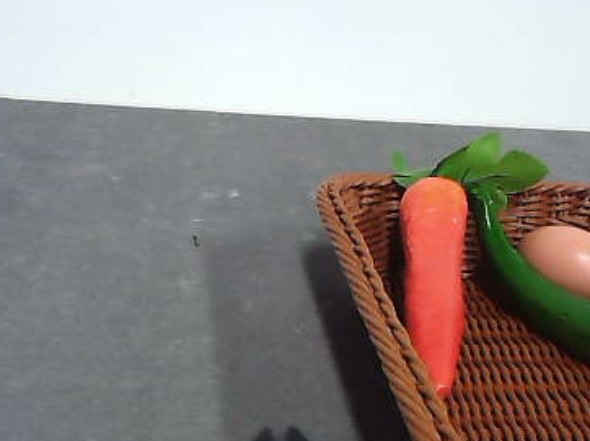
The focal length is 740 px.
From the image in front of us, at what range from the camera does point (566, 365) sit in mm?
374

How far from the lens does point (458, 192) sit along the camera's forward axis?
407mm

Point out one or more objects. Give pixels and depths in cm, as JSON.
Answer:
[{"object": "long green pepper", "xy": [587, 327], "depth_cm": 37.1}, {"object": "egg", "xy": [574, 259], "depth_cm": 41.4}, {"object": "basket", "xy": [400, 370], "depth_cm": 27.1}]

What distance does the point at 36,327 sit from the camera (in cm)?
37.5

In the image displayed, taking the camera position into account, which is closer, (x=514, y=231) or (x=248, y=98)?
(x=514, y=231)

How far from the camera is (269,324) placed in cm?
40.1

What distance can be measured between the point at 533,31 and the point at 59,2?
0.451m

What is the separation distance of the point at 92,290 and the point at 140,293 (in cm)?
2.7

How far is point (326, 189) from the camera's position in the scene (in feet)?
1.387

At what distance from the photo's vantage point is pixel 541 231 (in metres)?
0.439

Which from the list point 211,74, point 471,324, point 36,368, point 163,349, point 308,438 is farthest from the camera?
point 211,74

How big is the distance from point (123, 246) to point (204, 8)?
0.307m

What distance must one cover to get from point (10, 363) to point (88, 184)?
22.1cm

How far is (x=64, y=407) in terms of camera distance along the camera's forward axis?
32.1 cm

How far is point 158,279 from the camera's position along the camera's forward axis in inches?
17.01

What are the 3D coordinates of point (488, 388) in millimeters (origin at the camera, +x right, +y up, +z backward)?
(92, -80, -351)

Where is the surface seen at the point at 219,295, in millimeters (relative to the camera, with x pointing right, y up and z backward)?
(-44, -43, -424)

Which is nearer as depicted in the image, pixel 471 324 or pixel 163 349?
pixel 163 349
